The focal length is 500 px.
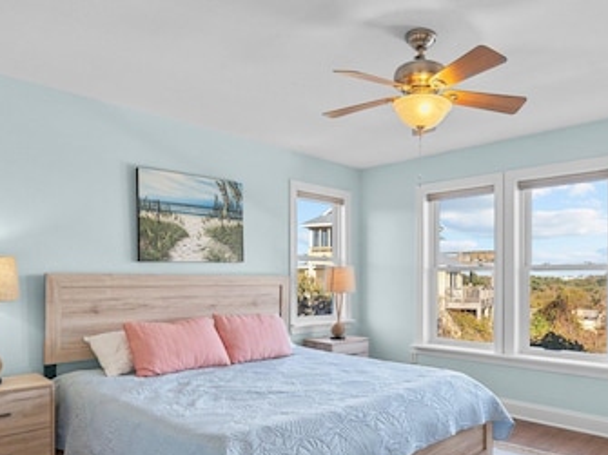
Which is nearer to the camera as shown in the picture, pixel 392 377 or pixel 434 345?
pixel 392 377

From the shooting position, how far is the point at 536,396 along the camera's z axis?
12.8 ft

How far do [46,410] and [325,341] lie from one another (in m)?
2.43

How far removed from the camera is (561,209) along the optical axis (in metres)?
4.05

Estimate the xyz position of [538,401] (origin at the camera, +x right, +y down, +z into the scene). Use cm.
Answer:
(199, 147, 389)

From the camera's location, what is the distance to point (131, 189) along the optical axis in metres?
3.94

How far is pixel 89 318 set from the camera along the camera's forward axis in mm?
3573

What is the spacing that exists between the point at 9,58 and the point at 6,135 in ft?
1.60

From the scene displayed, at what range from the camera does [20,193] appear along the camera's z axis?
346 centimetres

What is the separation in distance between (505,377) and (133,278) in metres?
3.17

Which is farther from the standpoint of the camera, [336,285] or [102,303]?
[336,285]

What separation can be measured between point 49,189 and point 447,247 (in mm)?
3363

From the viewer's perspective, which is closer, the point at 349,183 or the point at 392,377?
the point at 392,377

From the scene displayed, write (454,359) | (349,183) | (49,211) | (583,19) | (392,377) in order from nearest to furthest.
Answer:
(583,19) → (392,377) → (49,211) → (454,359) → (349,183)

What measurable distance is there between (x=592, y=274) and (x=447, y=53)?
227cm

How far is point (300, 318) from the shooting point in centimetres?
497

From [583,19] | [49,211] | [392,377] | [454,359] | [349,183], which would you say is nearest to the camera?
[583,19]

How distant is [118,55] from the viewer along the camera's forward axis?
10.1 ft

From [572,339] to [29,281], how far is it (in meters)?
4.05

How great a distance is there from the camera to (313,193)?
516cm

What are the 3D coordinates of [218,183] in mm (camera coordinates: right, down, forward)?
(-680, -337, 4383)

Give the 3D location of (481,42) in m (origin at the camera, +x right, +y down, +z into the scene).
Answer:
(0.94, -0.95, 2.63)

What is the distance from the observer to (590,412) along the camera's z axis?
11.7 ft
